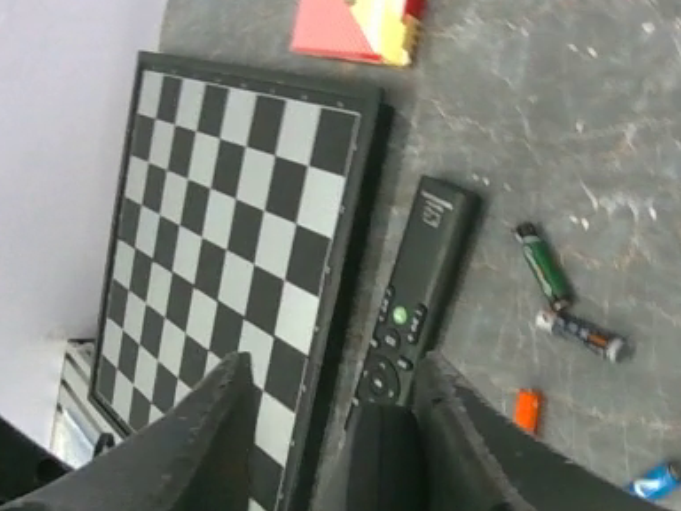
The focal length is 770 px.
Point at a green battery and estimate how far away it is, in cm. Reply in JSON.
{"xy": [536, 251], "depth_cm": 34.5}
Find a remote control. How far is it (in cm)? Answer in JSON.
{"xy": [442, 212], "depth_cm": 38.1}
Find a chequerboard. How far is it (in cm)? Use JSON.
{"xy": [243, 203], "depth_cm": 50.8}
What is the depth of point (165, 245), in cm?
59.0
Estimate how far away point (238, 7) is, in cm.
56.0
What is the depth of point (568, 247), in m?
0.341
